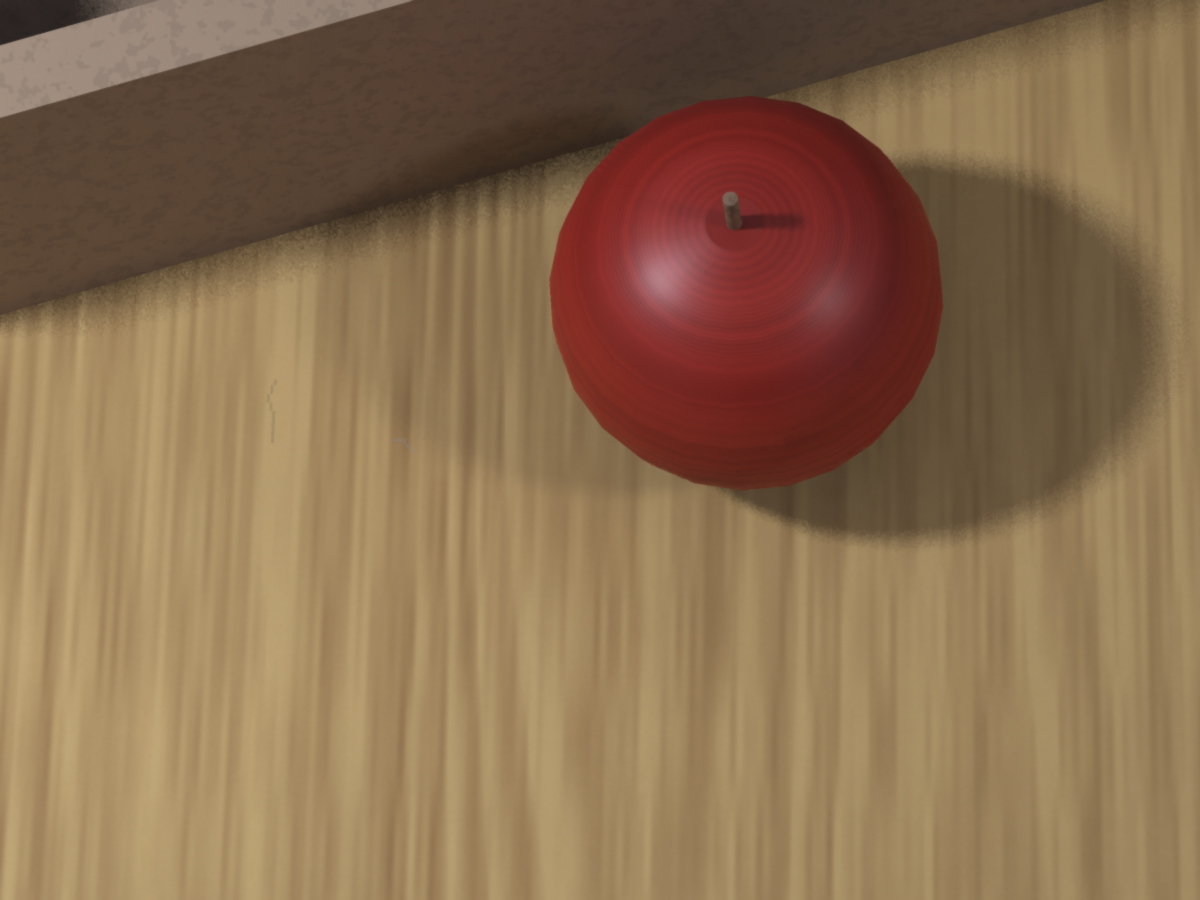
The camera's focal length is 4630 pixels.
camera depth of the spot at pixel (x=504, y=106) = 80 centimetres
the spot at pixel (x=988, y=13) depth from viewpoint = 82 centimetres
true distance the spot at pixel (x=1, y=521) to the spot at pixel (x=476, y=653) = 9 centimetres
the spot at pixel (x=604, y=181) distance from lens = 77 centimetres
the spot at pixel (x=1194, y=420) camera depth = 80 centimetres
camera-to-spot at pixel (x=930, y=288) distance = 77 centimetres
